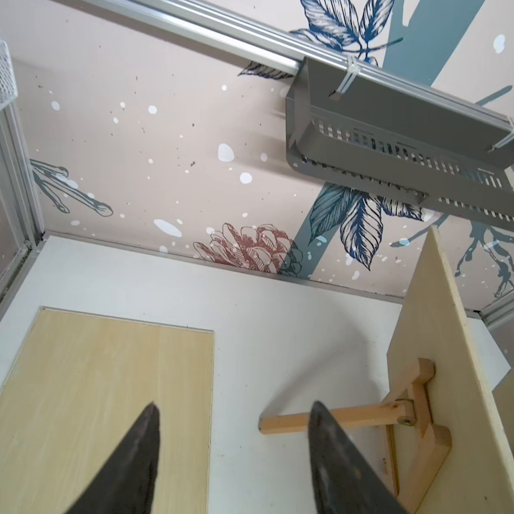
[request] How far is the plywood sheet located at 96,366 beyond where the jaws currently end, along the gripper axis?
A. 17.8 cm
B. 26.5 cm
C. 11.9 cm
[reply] B
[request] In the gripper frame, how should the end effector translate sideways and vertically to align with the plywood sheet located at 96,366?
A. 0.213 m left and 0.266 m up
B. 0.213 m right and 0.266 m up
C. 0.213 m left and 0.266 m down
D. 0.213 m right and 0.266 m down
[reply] C
